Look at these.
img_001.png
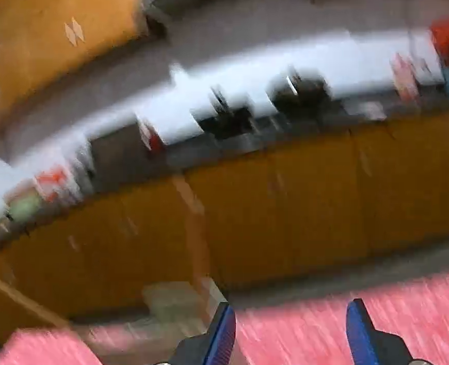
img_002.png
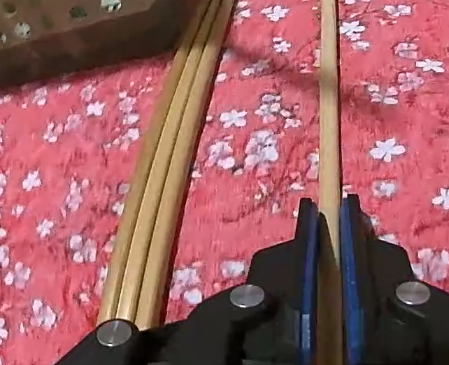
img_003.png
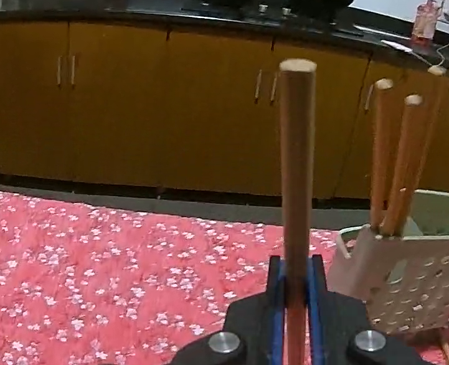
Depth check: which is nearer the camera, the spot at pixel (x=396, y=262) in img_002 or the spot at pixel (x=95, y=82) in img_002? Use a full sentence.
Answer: Checking the spot at pixel (x=396, y=262) in img_002 against the spot at pixel (x=95, y=82) in img_002, the one with less depth is the spot at pixel (x=396, y=262) in img_002.
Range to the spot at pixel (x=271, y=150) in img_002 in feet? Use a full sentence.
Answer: Relative to the camera, the spot at pixel (x=271, y=150) in img_002 sits at a depth of 0.5 ft.
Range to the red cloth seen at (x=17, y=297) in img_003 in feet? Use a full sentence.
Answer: The z-distance from the camera to the red cloth seen at (x=17, y=297) in img_003 is 1.1 ft.
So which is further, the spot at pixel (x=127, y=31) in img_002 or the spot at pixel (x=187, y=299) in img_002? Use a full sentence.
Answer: Of the spot at pixel (x=127, y=31) in img_002 and the spot at pixel (x=187, y=299) in img_002, the one with the larger depth is the spot at pixel (x=127, y=31) in img_002.
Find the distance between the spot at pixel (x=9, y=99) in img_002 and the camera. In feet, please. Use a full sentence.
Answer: The camera sees the spot at pixel (x=9, y=99) in img_002 at a depth of 0.7 ft.
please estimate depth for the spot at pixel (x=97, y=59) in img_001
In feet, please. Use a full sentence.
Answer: Seen from the camera, the spot at pixel (x=97, y=59) in img_001 lies at a depth of 5.6 ft.
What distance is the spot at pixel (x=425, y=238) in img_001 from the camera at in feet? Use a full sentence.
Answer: The estimated depth of the spot at pixel (x=425, y=238) in img_001 from the camera is 4.4 ft.
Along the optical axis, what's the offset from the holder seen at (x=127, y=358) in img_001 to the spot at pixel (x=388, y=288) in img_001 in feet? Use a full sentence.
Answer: Measured from the camera, the spot at pixel (x=388, y=288) in img_001 sits behind the holder seen at (x=127, y=358) in img_001 by 3.3 ft.
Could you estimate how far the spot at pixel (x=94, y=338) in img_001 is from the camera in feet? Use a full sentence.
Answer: The spot at pixel (x=94, y=338) in img_001 sits 0.8 ft from the camera.
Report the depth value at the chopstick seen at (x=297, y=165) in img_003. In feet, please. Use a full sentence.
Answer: In camera coordinates, the chopstick seen at (x=297, y=165) in img_003 has a depth of 0.3 ft.
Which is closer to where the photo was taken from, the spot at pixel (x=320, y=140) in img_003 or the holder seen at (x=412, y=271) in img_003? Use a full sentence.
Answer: Measured from the camera, the closer of the spot at pixel (x=320, y=140) in img_003 and the holder seen at (x=412, y=271) in img_003 is the holder seen at (x=412, y=271) in img_003.
